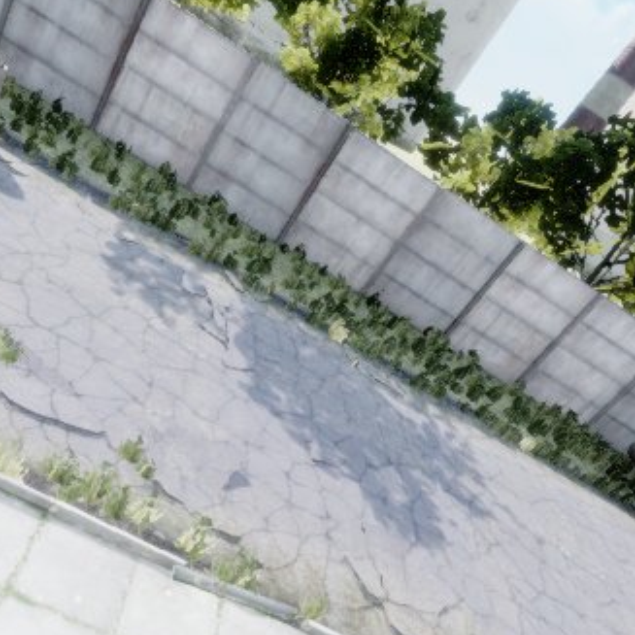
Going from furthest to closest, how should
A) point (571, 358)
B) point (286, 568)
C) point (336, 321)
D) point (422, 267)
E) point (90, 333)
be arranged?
point (571, 358)
point (422, 267)
point (336, 321)
point (90, 333)
point (286, 568)

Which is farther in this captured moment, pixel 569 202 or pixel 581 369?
pixel 569 202

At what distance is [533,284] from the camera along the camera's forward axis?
18.7m

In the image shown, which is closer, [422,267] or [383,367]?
[383,367]

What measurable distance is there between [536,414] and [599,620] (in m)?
7.63

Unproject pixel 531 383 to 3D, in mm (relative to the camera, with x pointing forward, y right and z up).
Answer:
(19944, 6588, -2174)

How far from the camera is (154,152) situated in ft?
55.7

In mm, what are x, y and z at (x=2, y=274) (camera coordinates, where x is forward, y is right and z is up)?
(8769, -4588, 595)

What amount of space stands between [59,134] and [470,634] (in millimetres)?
13781

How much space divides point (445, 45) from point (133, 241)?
79161mm

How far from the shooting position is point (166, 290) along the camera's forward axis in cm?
1147

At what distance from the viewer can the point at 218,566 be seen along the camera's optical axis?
6333mm

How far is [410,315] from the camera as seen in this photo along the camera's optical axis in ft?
62.2

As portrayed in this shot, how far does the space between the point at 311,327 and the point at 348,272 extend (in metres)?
4.48

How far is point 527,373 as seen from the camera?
1976cm

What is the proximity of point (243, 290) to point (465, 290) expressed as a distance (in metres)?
7.74

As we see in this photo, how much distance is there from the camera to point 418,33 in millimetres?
22579

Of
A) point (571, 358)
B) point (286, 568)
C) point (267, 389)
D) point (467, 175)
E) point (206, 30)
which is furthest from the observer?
point (467, 175)

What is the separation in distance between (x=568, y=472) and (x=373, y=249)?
25.9 ft

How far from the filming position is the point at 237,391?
9.96m

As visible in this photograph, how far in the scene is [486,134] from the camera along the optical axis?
23272 millimetres

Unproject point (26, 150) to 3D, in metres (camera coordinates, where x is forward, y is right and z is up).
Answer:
(12.86, -6.09, 3.42)

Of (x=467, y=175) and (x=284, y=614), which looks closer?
(x=284, y=614)
